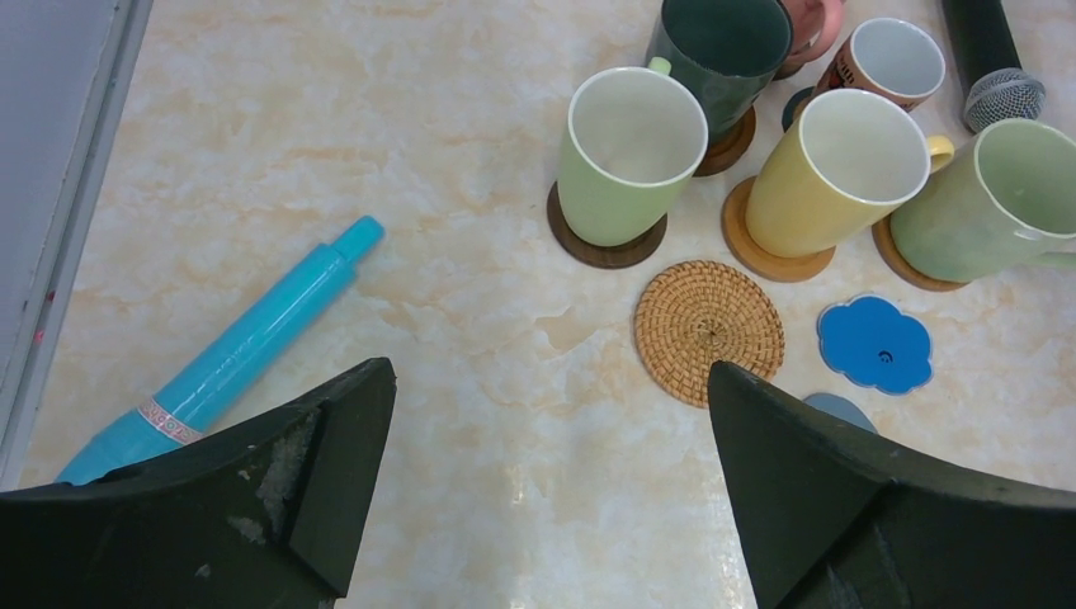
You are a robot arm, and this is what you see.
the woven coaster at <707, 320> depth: 387 mm
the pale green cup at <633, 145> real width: 98 mm
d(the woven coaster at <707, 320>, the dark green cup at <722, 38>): 207 mm
